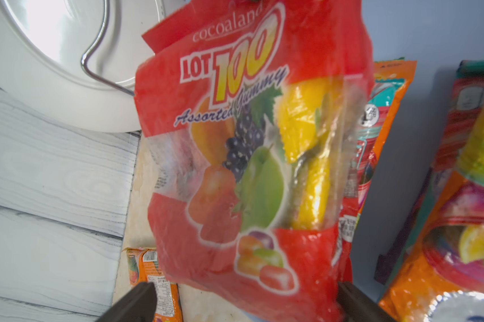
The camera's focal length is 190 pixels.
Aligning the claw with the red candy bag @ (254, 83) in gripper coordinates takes 0.3 inches right and 3.4 inches up.
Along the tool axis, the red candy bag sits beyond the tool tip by 0.7 inches.
